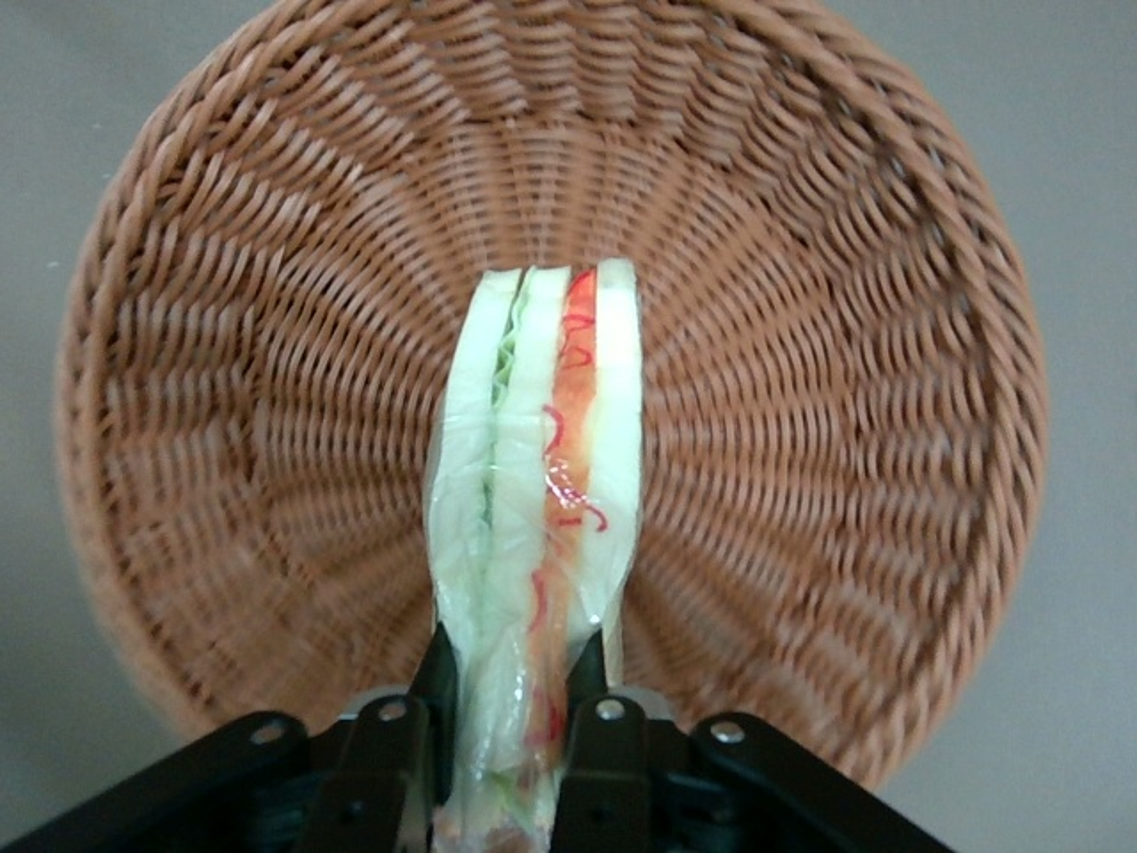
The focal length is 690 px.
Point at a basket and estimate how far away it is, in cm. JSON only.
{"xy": [306, 214], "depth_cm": 23.4}
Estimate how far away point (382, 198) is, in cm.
23.7
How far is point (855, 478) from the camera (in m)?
0.242
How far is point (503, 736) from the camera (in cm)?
13.6
